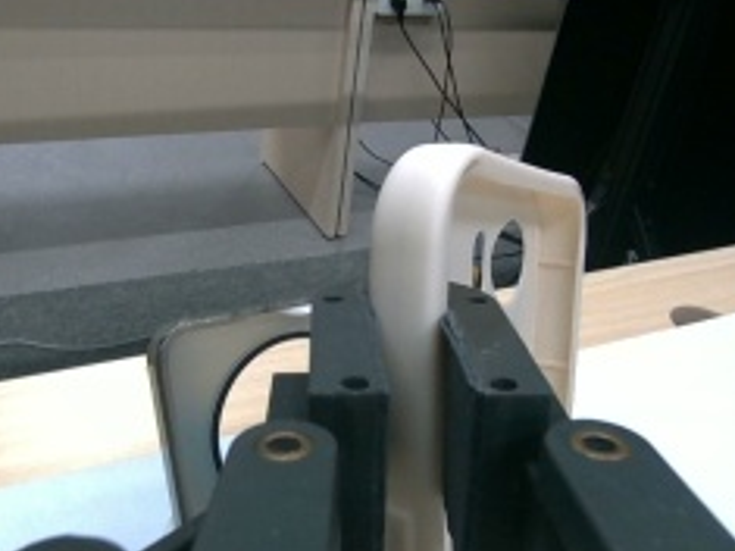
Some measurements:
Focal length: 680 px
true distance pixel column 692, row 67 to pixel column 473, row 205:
1.40 meters
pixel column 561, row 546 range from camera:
0.07 meters
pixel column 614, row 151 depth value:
1.49 meters
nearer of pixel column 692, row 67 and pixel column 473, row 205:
pixel column 473, row 205
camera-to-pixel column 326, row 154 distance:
1.80 meters
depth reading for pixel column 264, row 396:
0.38 meters
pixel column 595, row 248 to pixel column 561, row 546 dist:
1.58 meters
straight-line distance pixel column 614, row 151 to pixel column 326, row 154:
0.72 meters
